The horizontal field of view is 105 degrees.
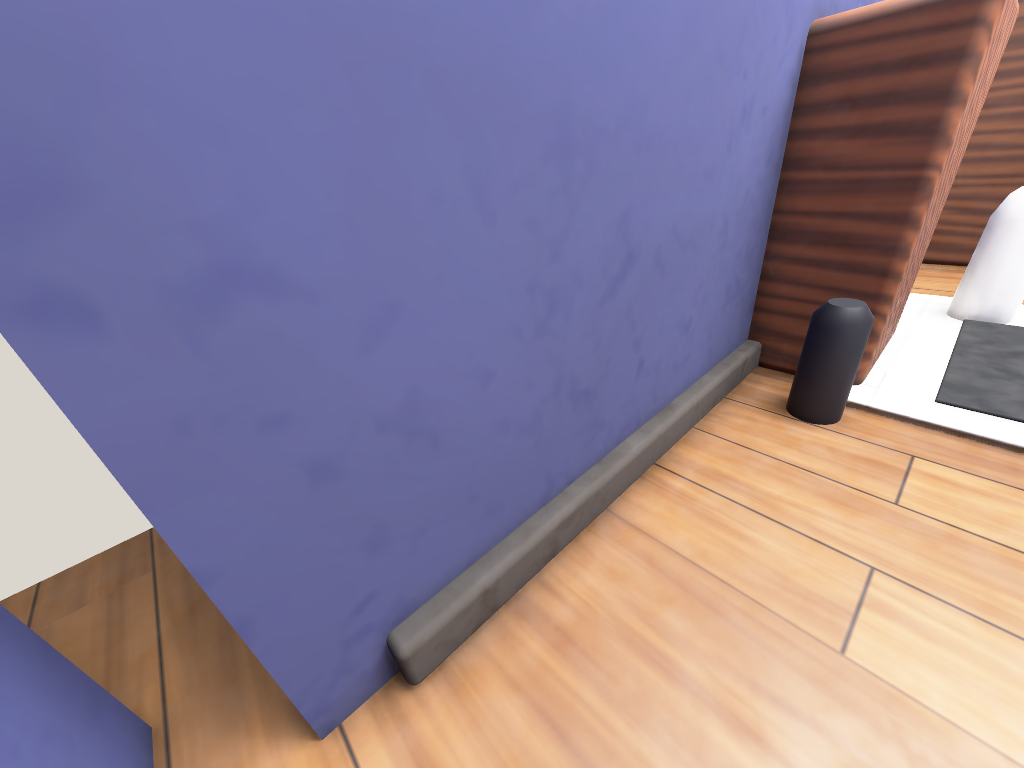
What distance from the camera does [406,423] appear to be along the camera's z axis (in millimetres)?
302

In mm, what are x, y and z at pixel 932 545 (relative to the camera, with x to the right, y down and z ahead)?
(465, 179, 436)

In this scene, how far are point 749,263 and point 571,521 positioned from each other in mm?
542

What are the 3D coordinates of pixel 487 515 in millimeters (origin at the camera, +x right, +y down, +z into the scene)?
(-25, 134, 402)

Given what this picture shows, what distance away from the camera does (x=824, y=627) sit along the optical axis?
377mm

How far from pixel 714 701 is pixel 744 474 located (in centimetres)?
30.6

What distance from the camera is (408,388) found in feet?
0.965

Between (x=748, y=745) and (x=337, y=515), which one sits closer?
(x=337, y=515)

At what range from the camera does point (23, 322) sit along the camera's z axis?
0.162m

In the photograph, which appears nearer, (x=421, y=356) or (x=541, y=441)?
(x=421, y=356)

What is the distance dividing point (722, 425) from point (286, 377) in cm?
64.9

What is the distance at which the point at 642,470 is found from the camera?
565 mm

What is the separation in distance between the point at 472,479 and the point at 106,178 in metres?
0.302

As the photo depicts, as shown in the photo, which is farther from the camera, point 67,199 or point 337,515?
point 337,515

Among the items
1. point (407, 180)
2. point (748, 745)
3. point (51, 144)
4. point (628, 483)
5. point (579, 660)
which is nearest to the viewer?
point (51, 144)

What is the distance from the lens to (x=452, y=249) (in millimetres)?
284

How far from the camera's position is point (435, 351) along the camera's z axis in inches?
11.83

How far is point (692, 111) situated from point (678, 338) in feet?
0.912

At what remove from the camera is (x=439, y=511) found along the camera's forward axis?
0.355m

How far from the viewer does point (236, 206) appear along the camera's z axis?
0.196 meters

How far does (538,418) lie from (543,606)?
0.668 feet

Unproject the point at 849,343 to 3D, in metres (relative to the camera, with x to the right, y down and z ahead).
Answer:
(0.484, -0.058, 0.565)

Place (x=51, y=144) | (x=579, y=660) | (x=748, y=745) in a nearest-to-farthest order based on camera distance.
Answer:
(x=51, y=144), (x=748, y=745), (x=579, y=660)
